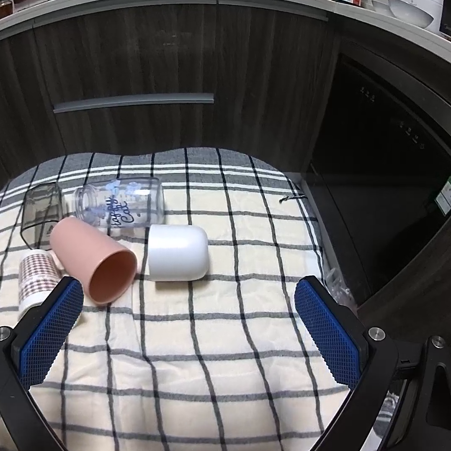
In three-dimensional space, how far apart are the pink cup located at (90, 256) and the white cup located at (176, 248)? A rough figure will do. Spell it out. Four inches
Does the white cup located at (176, 248) surpass 1 inch in width? Yes
How much distance separates the camera from the checked cloth located at (209, 369)? A rough figure will do. Spell it out. Nine inches
Can you estimate how far the houndstooth paper cup located at (39, 275) is from the checked cloth located at (209, 369)? A rough figure will do. Spell it out. Eight inches
